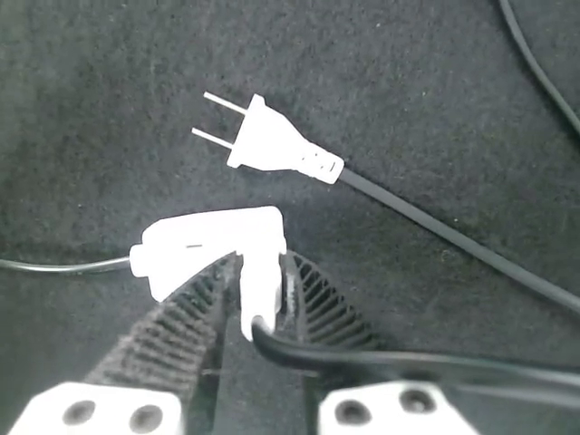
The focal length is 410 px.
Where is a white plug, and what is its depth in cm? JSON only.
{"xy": [268, 144], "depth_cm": 13.5}
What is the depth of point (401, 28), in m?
0.135
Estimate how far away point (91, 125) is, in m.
0.149
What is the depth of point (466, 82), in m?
0.139
